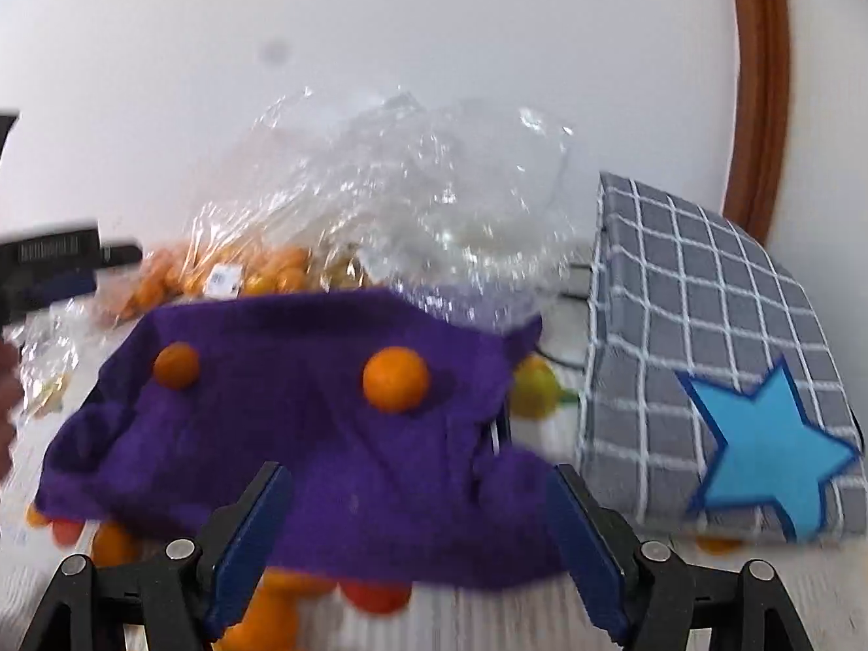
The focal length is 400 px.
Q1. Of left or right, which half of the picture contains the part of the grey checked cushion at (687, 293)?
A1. right

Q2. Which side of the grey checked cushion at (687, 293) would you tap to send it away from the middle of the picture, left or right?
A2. left

